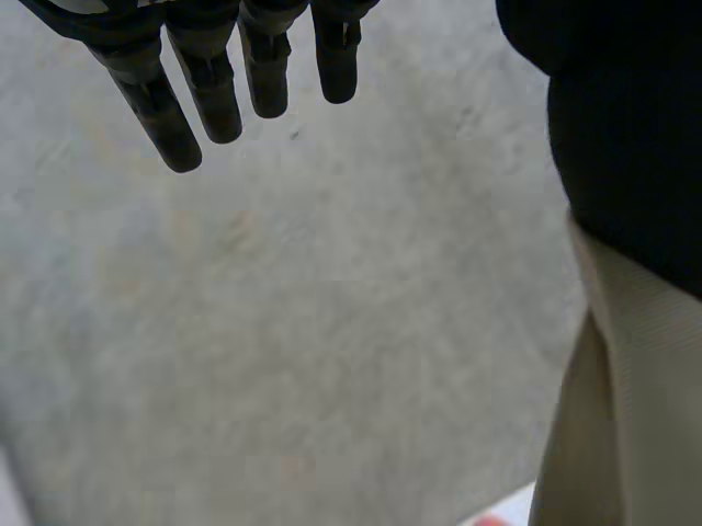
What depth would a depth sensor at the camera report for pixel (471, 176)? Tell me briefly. 53.3 centimeters from the camera.
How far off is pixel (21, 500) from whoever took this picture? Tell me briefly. It's 45.1 centimeters away.
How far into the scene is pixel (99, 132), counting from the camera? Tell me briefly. Its depth is about 51.7 centimeters.
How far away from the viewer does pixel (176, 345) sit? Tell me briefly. It's roughly 48.7 centimeters from the lens.
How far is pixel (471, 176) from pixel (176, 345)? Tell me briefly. Roughly 40.4 centimeters in a straight line.
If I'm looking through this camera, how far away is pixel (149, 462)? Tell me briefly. About 47.1 centimeters from the camera.
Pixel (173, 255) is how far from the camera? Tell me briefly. Approximately 49.9 centimeters.
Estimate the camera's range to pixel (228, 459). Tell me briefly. That's 47.5 centimeters.
